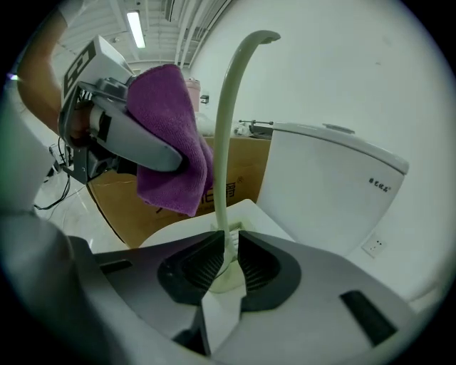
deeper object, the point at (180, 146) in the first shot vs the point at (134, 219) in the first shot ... The point at (134, 219) in the first shot.
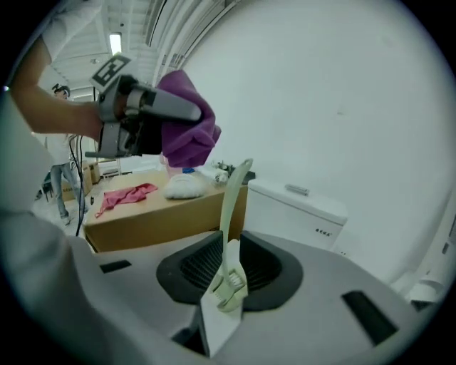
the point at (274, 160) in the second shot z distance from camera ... 568 millimetres.
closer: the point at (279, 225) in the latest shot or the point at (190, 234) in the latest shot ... The point at (279, 225) in the latest shot.
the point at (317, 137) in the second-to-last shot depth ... 203 millimetres.
